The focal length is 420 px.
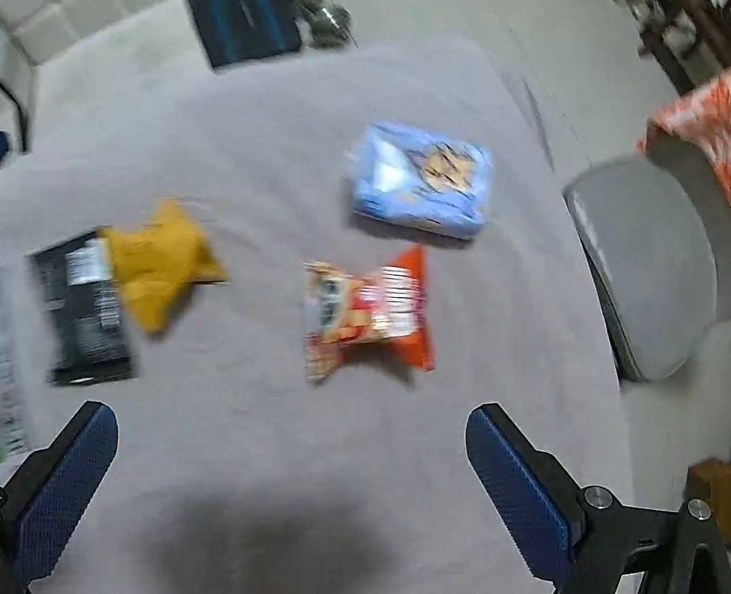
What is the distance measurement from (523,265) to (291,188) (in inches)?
7.63

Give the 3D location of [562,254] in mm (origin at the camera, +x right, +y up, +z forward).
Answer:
(168, 34, 327)

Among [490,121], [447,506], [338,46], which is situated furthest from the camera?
[338,46]

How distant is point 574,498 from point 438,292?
0.803 feet

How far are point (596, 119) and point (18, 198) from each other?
155.2 cm

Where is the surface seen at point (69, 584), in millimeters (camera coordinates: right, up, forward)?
(-253, -273, 246)

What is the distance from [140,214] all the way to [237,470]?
0.712 feet

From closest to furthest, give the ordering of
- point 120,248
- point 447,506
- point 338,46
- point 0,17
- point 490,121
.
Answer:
point 120,248 → point 447,506 → point 490,121 → point 0,17 → point 338,46

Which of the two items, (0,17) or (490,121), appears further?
(0,17)

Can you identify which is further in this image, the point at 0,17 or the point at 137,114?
the point at 0,17

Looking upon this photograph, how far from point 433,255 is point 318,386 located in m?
0.129

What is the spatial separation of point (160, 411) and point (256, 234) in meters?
0.156

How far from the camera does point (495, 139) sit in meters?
0.339

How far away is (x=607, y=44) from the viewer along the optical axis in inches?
50.96

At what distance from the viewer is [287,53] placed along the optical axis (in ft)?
3.466

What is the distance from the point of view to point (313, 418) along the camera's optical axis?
11.59 inches

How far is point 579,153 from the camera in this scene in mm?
1178

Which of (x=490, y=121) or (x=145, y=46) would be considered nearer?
(x=490, y=121)

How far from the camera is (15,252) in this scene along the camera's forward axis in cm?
28.9

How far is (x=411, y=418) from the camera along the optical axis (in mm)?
299

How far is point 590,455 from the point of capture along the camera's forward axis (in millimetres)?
300

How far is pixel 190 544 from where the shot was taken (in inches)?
10.60

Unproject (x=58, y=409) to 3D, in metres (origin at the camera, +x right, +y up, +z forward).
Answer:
(-0.253, -0.099, 0.276)
